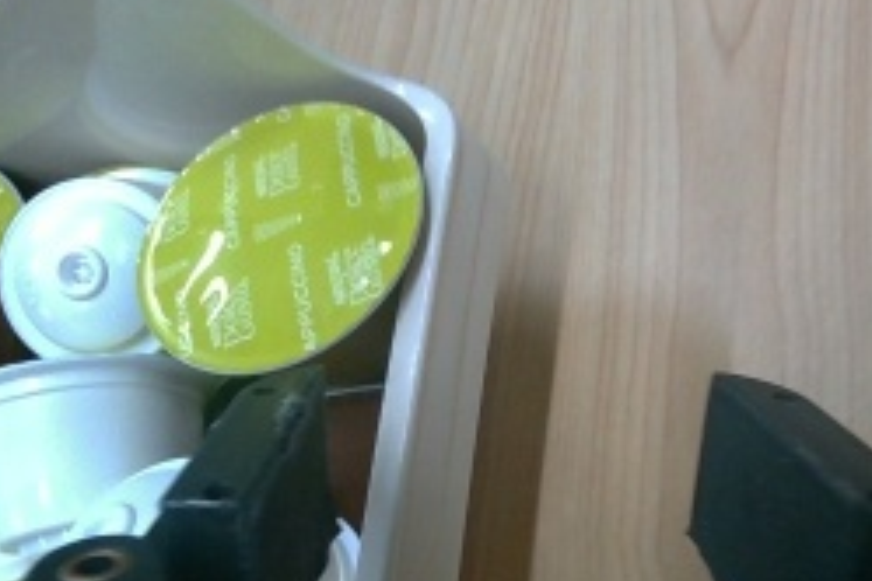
To bring the smaller lid at pixel (71,246) toward the green lid at pixel (281,236), should the gripper drag it leftward in the image? Answer: no
If the smaller lid at pixel (71,246) were shoved straight away from the green lid at pixel (281,236), which way would it slide in the camera's view, right or left? Answer: left
